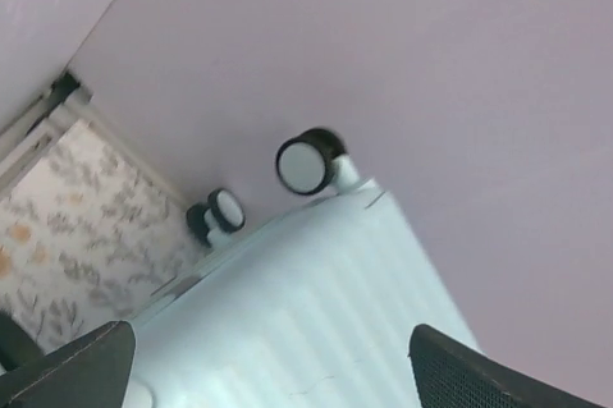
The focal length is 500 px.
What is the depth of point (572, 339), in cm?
60.6
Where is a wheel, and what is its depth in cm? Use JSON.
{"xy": [306, 172], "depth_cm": 45.7}
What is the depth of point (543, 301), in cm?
57.5
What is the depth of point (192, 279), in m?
0.364
